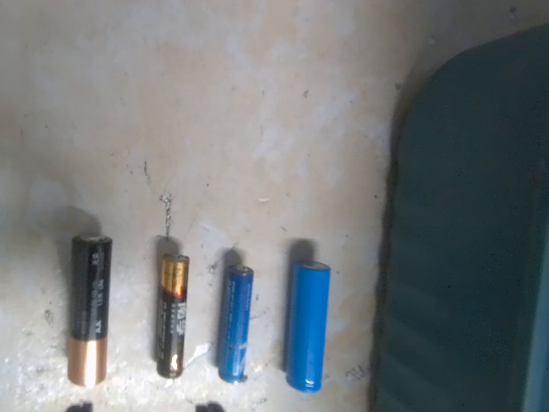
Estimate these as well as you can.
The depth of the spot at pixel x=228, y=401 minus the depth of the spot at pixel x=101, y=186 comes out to 3.8 centimeters.
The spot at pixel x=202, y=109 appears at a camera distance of 14.2 centimeters.
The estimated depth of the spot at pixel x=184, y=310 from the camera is 13.9 centimeters.
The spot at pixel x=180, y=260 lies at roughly 13.6 centimeters from the camera.
